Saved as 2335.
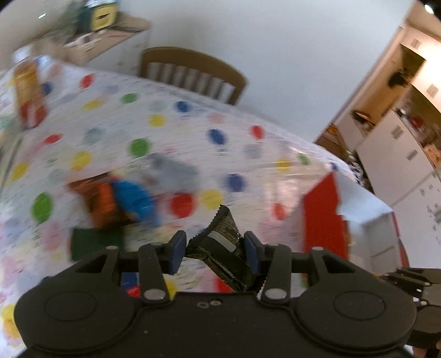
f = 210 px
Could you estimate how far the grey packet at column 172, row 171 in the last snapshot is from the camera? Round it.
34 centimetres.
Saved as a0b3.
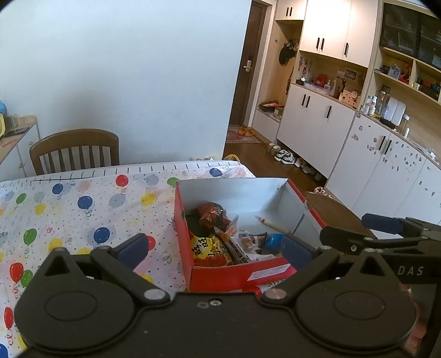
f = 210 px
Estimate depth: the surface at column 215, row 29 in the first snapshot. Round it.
84 centimetres, roughly.
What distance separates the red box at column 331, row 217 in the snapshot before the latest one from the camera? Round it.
Close to 33 centimetres.
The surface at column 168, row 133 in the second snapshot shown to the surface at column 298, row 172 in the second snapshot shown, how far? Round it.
Best guess: 170 centimetres.
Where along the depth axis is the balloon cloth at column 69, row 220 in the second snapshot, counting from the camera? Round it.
About 39 centimetres.
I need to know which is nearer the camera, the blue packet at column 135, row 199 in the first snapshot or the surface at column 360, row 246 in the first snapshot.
Pretty sure it's the blue packet at column 135, row 199 in the first snapshot.
